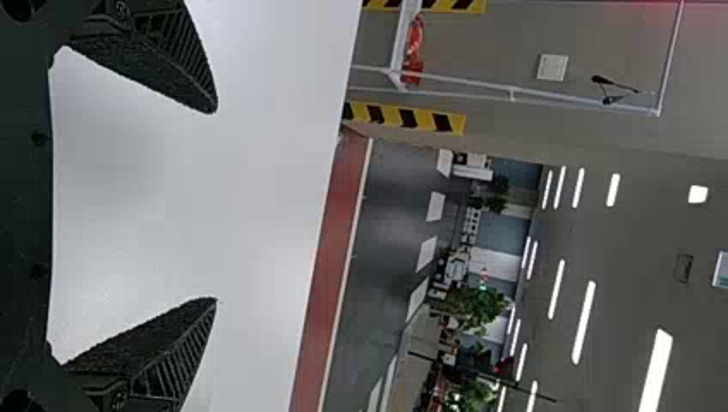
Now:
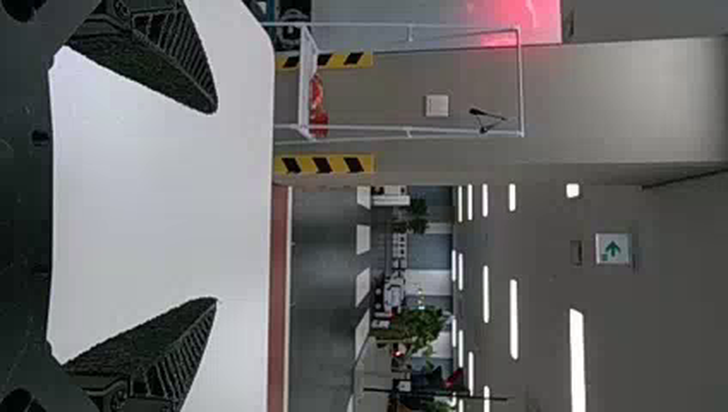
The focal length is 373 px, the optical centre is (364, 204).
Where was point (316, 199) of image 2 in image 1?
[395, 156]
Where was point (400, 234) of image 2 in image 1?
[475, 209]
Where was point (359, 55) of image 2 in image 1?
[470, 0]
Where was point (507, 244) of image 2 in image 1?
[594, 242]
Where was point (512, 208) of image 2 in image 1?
[610, 203]
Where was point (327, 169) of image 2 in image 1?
[412, 123]
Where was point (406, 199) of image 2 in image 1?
[488, 175]
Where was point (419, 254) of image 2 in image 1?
[491, 234]
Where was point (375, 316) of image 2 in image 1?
[432, 285]
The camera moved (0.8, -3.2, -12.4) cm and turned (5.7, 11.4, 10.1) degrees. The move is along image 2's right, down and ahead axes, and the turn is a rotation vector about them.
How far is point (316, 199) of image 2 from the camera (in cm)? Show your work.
Match in image 1: (395, 156)
Lens distortion: small
With the camera's turn undone = (395, 156) rotated by (-5.7, -11.4, -10.1) degrees = (315, 195)
Parallax in y = 195 - 199 = -4 px, too small to triangulate
Depth ≈ 407.5 cm
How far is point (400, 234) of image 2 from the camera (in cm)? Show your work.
Match in image 1: (475, 209)
Lens distortion: small
With the camera's turn undone = (475, 209) rotated by (-5.7, -11.4, -10.1) degrees = (401, 233)
Parallax in x = 401 - 400 = 1 px, too small to triangulate
Depth ≈ 1081.6 cm
